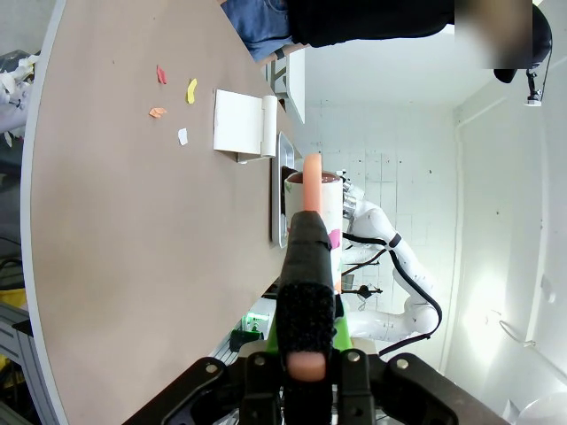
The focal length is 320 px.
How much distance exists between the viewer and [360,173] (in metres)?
4.066

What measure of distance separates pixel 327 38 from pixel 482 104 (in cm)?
303.1

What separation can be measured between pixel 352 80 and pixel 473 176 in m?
1.821

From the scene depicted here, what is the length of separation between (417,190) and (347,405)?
4.139 metres

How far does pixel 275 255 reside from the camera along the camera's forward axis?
1.027 meters

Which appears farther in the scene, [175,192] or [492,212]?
[492,212]

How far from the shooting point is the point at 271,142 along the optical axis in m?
0.535

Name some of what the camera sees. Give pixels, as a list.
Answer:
- pinkish-orange stick (312, 177)

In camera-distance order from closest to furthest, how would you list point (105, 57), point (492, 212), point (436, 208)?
point (105, 57) < point (492, 212) < point (436, 208)

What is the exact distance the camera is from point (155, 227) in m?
0.340

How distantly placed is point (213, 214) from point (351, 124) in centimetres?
393.0

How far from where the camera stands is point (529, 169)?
79.45 inches

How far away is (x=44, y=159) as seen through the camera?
18.1 cm

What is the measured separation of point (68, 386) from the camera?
0.190 meters

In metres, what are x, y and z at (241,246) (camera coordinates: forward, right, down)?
(0.669, -0.090, 0.062)

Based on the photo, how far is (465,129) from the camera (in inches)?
133.07

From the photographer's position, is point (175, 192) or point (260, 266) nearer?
point (175, 192)

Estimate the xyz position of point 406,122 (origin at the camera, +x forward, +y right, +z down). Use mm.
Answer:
(3896, 1595, -1238)
